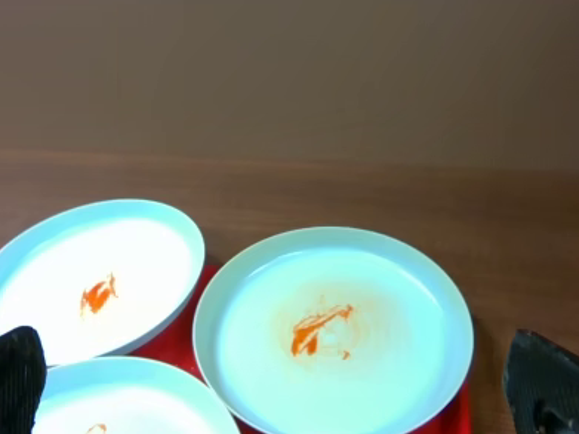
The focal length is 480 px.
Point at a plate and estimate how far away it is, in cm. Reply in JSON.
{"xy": [332, 325], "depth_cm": 33.9}
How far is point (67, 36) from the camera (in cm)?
63.7
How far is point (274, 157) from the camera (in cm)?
65.2
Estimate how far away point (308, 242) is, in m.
0.401
